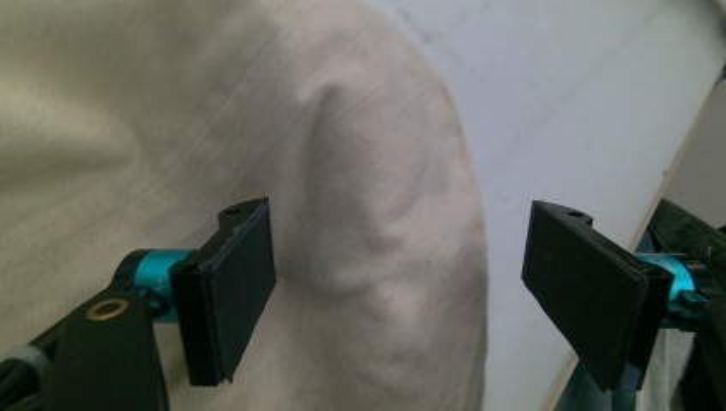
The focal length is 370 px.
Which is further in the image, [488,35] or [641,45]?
[641,45]

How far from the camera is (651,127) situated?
0.788 feet

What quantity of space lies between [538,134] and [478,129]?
0.04 meters

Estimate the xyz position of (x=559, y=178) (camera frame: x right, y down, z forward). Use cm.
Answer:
(10.2, -1.3, 19.0)

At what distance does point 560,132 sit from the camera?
0.20 m

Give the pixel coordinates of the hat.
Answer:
(343, 172)

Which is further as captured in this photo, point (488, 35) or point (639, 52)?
point (639, 52)

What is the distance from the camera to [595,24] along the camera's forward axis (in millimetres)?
268

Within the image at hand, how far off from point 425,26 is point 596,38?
0.478 feet

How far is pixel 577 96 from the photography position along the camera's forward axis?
22.3 cm

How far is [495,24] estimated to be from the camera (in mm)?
226

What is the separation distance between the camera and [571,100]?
0.22 metres

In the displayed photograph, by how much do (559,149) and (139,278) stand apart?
0.656ft

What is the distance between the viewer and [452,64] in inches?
7.80

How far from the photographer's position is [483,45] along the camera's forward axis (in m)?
0.21

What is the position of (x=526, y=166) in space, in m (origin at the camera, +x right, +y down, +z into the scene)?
(0.083, -0.019, 0.186)

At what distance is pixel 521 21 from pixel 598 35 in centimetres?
7.4
